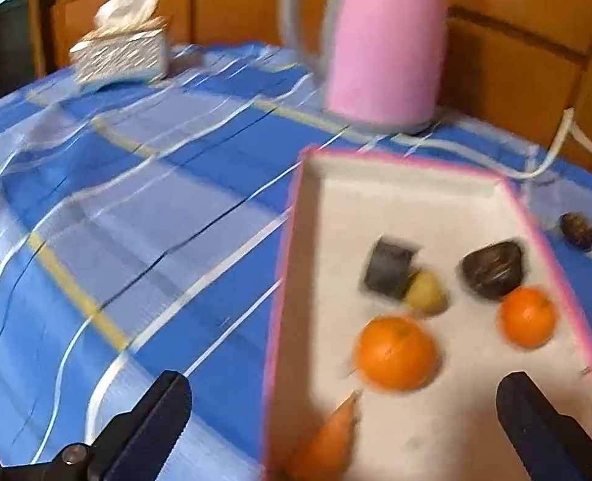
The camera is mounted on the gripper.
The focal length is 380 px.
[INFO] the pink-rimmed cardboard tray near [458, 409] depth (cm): 17.5
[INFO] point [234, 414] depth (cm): 17.4
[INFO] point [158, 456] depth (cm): 8.1
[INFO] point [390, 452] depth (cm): 15.8
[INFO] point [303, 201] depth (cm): 29.0
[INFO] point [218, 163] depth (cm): 36.1
